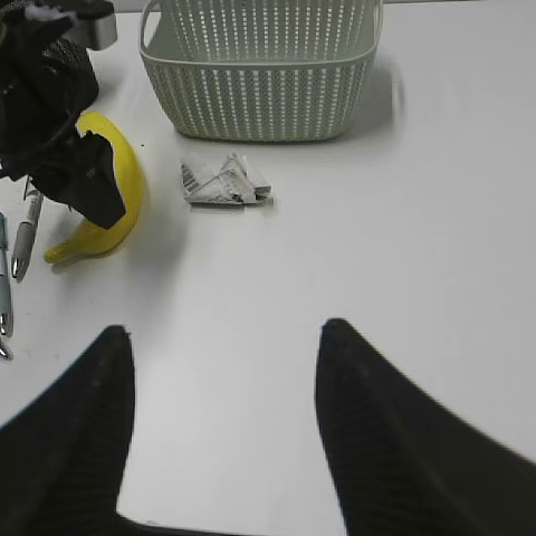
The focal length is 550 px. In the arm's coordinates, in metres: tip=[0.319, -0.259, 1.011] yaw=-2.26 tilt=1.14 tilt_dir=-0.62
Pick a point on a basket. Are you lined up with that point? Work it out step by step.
Basket: at (242, 69)
Where the gripper would land, going straight down: below the picture
Gap right in the picture ≈ -0.001 m
Gap up in the picture ≈ 0.335 m
Picture right, in the arm's axes = (cos(yaw), sin(yaw)) = (cos(-2.26), sin(-2.26)) = (-0.636, -0.772)
Picture up, in the arm's axes = (-sin(yaw), cos(yaw)) = (0.772, -0.636)
Move = gap right * picture right + gap up * picture up = -0.001 * (-0.636, -0.772) + 0.335 * (0.772, -0.636) = (0.259, -0.212) m
Target = tip + move = (0.319, -0.259) + (0.259, -0.212) = (0.578, -0.471) m
Distance to move = sqrt(0.259^2 + (-0.212)^2) = 0.335 m
Lined up (within 0.02 m)? 0.335 >= 0.02, so no
